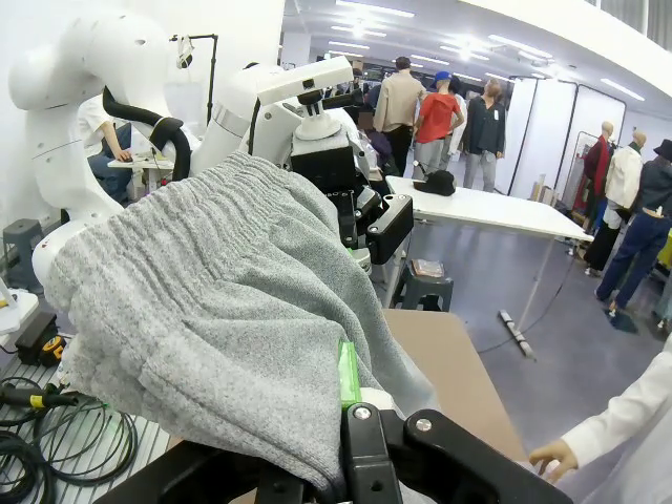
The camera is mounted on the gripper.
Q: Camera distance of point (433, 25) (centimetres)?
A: 472.1 cm.
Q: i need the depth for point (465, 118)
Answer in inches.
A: 155.4 in.
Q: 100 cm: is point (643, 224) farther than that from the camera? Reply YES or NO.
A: YES.
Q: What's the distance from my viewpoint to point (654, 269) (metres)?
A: 3.363 m.
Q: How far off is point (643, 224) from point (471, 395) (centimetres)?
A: 273.9 cm.
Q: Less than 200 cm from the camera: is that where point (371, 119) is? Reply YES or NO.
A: NO.
